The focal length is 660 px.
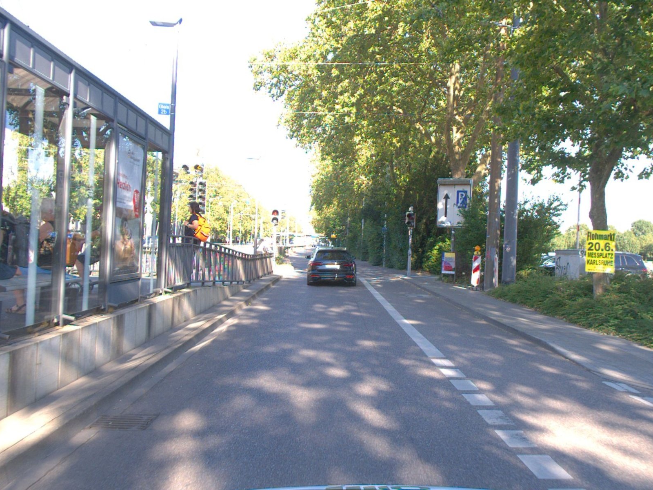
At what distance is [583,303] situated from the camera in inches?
566

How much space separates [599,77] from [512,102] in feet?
13.2

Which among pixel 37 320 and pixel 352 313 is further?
pixel 352 313

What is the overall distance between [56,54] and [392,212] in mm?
39057

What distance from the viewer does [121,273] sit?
8501 millimetres

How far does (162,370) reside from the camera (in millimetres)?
8290

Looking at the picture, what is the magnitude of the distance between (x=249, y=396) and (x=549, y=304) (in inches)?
442

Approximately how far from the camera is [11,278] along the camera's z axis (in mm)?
6257

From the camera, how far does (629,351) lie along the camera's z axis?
10.2 metres

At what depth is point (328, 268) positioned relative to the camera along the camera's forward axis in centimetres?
2385

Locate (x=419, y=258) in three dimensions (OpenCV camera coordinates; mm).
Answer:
(5654, 762, 39950)

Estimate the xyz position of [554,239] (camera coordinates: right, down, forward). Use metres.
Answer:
(8.96, -0.22, 25.65)

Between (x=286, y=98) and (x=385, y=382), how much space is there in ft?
78.6

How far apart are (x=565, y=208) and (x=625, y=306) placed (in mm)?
12512

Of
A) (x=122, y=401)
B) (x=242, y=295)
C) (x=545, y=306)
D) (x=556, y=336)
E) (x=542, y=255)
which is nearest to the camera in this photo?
(x=122, y=401)

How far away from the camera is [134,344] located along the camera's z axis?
8744 mm

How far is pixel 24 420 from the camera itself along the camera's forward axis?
5537 millimetres

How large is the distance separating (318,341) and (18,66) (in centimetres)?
670

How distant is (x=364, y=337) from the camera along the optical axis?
11.6 m

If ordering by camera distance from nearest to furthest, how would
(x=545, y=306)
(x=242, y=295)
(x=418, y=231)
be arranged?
(x=545, y=306) → (x=242, y=295) → (x=418, y=231)

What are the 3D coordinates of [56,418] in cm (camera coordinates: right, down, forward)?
(-227, 139, 562)

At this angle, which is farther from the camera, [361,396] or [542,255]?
[542,255]

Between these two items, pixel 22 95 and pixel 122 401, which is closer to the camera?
pixel 122 401
